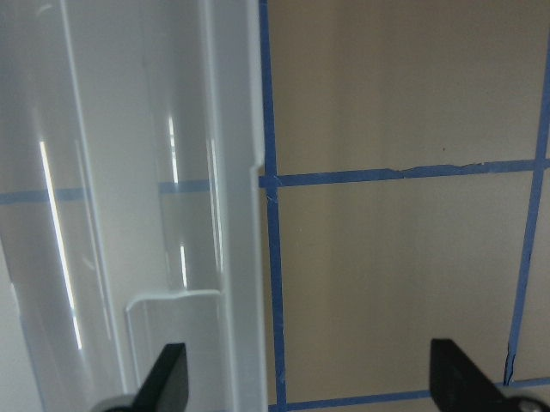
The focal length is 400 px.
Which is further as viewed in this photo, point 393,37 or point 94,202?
point 94,202

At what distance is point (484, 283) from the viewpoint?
0.386 metres

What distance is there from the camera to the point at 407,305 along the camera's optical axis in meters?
0.387

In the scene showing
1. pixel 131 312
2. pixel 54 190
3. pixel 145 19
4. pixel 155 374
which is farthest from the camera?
pixel 131 312

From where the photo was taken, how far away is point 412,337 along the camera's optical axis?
399 millimetres

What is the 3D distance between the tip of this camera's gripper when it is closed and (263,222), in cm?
19.8

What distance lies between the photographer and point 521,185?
35.9 cm

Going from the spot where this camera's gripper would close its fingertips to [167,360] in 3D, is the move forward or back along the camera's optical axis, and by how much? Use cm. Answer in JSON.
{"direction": "back", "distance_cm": 2.9}

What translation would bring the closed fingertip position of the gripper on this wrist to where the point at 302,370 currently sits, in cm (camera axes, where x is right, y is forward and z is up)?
(1.4, 24.0, -10.7)

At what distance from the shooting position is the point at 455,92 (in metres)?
0.329

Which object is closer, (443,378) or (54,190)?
(443,378)

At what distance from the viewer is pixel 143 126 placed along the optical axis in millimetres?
320

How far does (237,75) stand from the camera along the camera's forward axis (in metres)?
0.314

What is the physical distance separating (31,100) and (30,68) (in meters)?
0.024

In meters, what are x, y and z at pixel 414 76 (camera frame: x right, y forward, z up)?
(0.112, 0.323, 0.105)

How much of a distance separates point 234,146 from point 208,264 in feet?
0.360

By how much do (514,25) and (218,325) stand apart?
1.185 ft

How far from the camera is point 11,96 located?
0.306 meters

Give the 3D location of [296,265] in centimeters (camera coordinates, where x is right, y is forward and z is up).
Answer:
(1.8, 36.6, -5.5)

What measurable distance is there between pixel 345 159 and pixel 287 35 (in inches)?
4.29

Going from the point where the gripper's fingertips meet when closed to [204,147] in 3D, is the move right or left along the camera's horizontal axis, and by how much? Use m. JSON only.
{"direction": "left", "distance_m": 0.071}

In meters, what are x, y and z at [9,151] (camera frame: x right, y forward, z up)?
(-0.214, 0.318, 0.044)

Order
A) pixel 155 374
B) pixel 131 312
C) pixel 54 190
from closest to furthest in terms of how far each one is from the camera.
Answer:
1. pixel 155 374
2. pixel 54 190
3. pixel 131 312

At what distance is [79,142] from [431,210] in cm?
30.5

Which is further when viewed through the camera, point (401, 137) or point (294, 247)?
point (294, 247)

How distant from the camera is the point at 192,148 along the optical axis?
0.328 metres

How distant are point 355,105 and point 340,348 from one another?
23.4 cm
